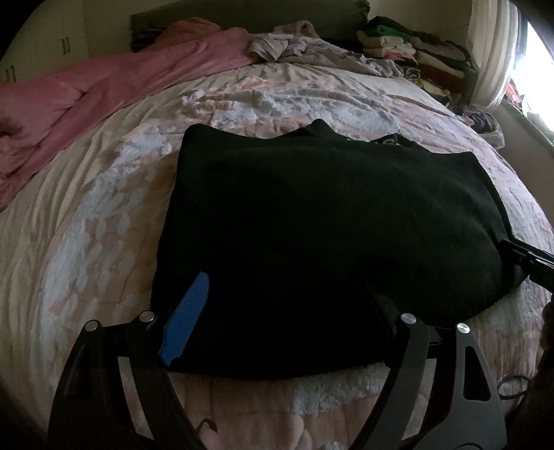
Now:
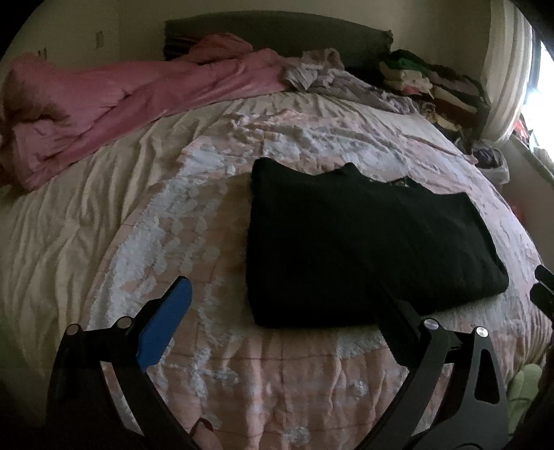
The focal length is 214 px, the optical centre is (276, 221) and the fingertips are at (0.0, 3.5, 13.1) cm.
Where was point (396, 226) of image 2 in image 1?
[389, 196]
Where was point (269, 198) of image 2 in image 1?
[194, 174]
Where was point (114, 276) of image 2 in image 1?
[44, 296]
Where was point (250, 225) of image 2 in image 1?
[165, 218]
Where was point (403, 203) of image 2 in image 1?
[398, 168]
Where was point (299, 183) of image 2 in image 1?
[243, 149]
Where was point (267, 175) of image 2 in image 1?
[196, 145]
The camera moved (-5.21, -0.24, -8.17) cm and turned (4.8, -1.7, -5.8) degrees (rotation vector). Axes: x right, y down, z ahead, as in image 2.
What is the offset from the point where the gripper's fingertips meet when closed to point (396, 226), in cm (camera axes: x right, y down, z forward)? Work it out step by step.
In image 1: (389, 196)
Lens distortion: too large to triangulate
Estimated depth ≈ 25.1 cm
Right of the camera ≈ 15.9 cm
Down from the camera ≈ 0.7 cm
From the fingertips = (right, down, depth) - fingertips = (15.9, 0.7, 25.1) - (0.0, 3.5, 13.1) = (15.9, -2.8, 12.0) cm
Is that point where the fingertips would close? no
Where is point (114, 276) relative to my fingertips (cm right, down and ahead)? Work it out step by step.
In image 1: (44, 296)
Lens distortion: too large to triangulate
Estimated depth ≈ 18.6 cm
Right of the camera ≈ -18.5 cm
Down from the camera ≈ 6.3 cm
From the fingertips = (right, down, depth) - fingertips = (-18.5, 6.3, 18.6) - (0.0, 3.5, 13.1) = (-18.5, 2.8, 5.5) cm
Is that point where the fingertips would close? no
